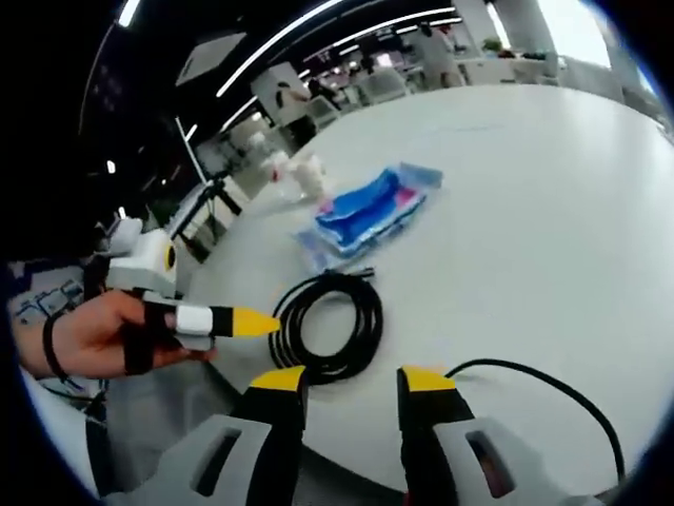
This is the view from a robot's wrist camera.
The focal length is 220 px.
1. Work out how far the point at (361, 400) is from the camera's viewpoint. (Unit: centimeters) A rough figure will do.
16 centimeters
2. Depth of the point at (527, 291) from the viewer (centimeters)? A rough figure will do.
15 centimeters
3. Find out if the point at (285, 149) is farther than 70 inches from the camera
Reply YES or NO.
YES
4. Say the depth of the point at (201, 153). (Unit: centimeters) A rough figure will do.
398 centimeters
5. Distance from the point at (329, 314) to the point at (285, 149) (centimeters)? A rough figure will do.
418 centimeters
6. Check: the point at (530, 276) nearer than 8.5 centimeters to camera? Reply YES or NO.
NO
